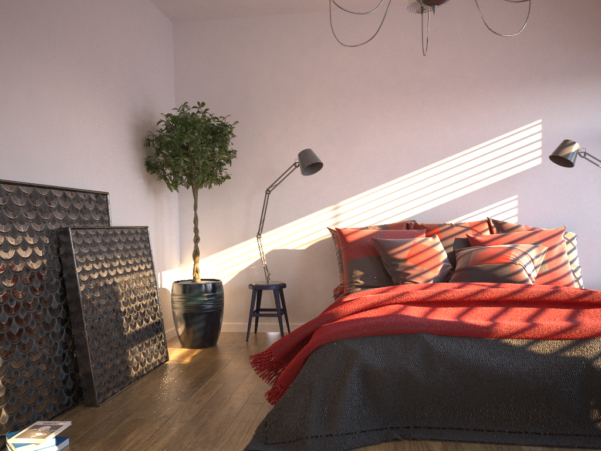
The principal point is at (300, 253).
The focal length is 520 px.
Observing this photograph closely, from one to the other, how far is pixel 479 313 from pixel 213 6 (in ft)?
11.5

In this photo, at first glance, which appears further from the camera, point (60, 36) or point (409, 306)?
point (60, 36)

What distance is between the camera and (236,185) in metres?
4.87

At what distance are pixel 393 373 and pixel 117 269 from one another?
6.34 feet

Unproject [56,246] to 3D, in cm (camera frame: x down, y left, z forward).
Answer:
(-4, 135, 287)

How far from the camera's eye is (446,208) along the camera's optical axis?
15.1ft

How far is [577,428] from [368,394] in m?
0.94

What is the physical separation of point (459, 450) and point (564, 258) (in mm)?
2171

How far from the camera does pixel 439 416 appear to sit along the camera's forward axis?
2424mm

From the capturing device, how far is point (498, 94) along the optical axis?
4.50 m

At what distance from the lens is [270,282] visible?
15.1 feet

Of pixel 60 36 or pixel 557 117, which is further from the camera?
pixel 557 117

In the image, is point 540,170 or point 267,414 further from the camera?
point 540,170

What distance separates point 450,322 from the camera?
252 centimetres

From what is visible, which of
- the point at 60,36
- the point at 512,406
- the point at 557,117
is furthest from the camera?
the point at 557,117

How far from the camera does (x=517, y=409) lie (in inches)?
92.7

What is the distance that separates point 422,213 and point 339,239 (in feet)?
2.97

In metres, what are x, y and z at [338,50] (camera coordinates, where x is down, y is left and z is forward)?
(-1.83, -0.34, 4.67)

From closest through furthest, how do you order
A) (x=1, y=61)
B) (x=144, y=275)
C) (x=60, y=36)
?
(x=1, y=61) < (x=60, y=36) < (x=144, y=275)

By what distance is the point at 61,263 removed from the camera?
114 inches

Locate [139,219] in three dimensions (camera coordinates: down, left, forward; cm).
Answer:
(-27, 128, 413)

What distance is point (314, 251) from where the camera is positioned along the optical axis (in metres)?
4.80

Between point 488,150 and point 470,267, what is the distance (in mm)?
1404
